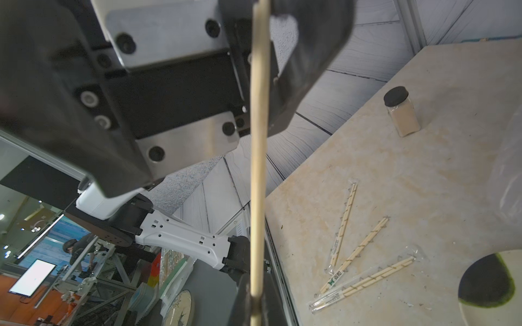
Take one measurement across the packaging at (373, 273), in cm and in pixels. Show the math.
True size ≈ 22.9 cm
Edges: (308, 304), (422, 250)
Apparent size = √((422 - 308)² + (304 - 250)²) = 126 px
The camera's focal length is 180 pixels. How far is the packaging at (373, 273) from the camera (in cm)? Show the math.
Distance from the camera = focal length · true size / apparent size = 180 · 22.9 / 126 = 32.7 cm
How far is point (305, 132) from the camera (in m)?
0.651
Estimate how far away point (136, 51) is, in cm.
7.6
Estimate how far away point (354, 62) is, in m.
0.571
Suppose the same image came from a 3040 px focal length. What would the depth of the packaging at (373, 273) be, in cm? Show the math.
Distance from the camera = focal length · true size / apparent size = 3040 · 22.9 / 126 = 552.5 cm
